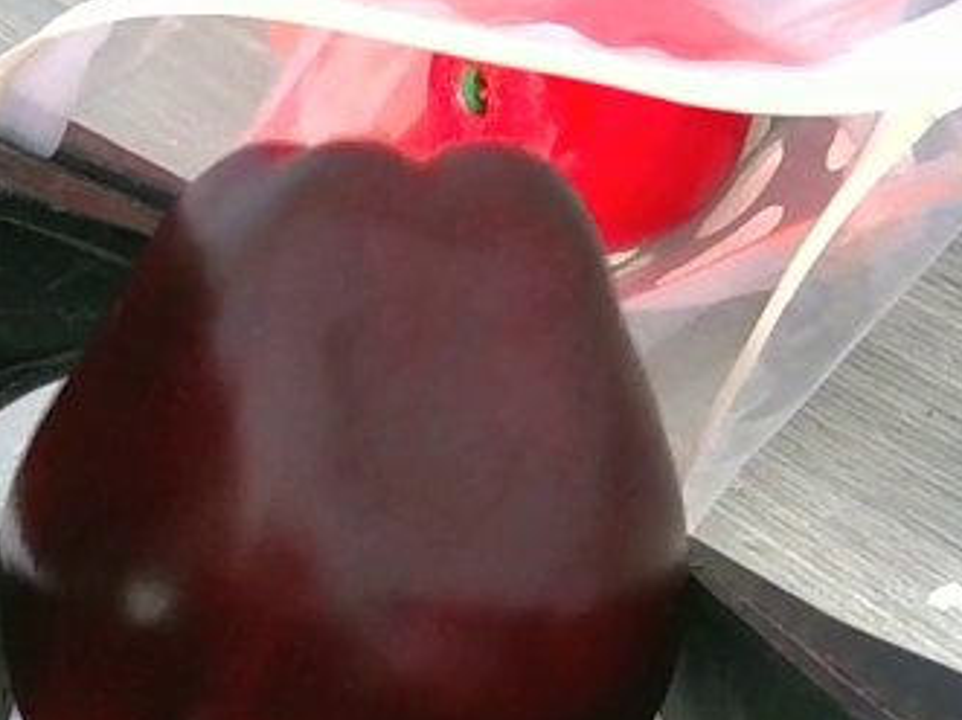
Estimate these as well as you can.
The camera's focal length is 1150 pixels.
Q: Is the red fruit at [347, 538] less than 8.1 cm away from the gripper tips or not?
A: yes
